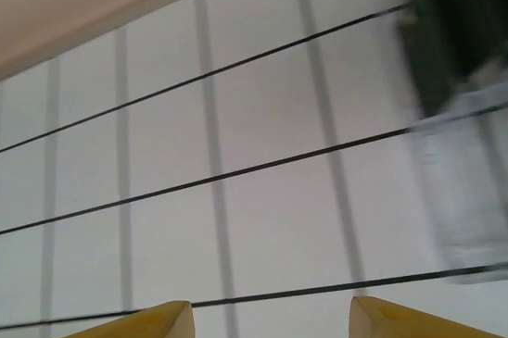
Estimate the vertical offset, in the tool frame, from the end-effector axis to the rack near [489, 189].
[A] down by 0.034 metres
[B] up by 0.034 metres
A
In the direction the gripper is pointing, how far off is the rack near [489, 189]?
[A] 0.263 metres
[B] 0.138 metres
B
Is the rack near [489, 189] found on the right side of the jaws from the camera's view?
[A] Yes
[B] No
A
